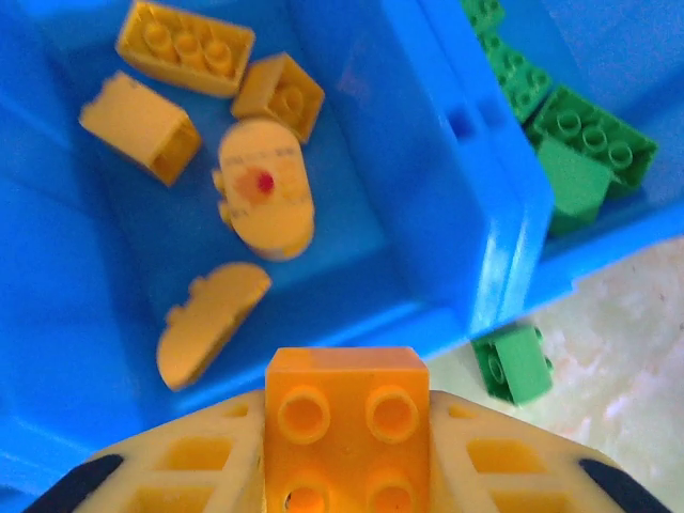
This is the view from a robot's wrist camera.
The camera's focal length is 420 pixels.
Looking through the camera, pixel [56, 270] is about one hundred fifty-four millimetres away.
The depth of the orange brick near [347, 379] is seventy-three millimetres.
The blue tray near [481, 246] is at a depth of one hundred twenty-nine millimetres.
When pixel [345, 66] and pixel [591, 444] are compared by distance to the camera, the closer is pixel [345, 66].
